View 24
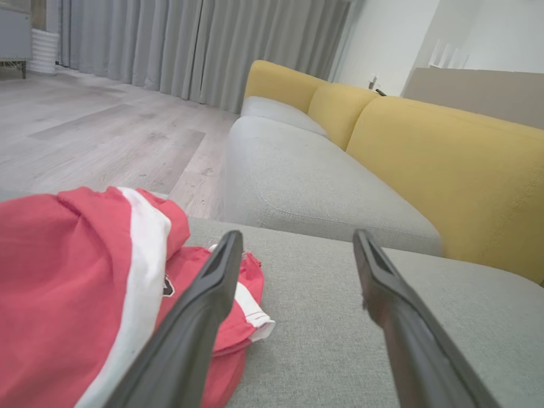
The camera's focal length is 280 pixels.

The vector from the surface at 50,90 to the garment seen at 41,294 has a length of 2.68 m.
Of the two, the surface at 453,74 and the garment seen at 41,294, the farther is the surface at 453,74.
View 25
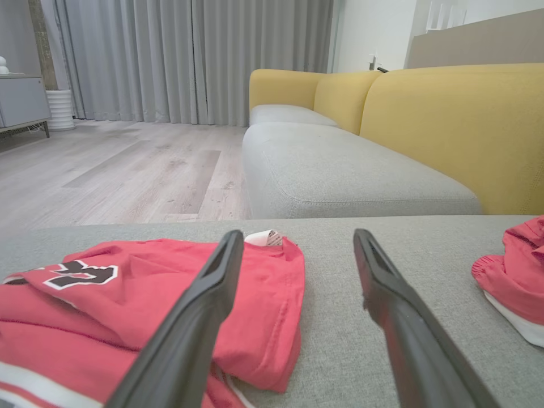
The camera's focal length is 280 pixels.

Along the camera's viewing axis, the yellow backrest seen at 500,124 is 0.68 m out.
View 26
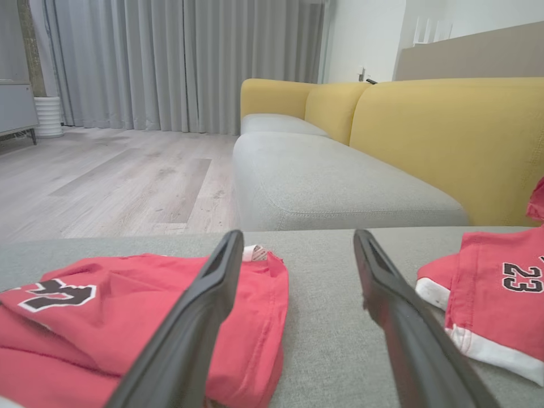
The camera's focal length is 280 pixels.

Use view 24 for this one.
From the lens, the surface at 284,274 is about 0.32 m away.
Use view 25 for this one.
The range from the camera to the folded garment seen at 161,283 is 0.22 m.
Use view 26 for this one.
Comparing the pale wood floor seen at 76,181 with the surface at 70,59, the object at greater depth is the surface at 70,59.
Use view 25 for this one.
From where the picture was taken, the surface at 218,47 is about 3.24 m away.
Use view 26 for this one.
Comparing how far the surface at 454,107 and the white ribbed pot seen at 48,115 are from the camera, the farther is the white ribbed pot seen at 48,115.
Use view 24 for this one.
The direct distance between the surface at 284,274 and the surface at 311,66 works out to 3.54 m.
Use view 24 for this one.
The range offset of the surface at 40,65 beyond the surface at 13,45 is 0.46 m.
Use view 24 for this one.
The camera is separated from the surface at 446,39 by 1.61 m.
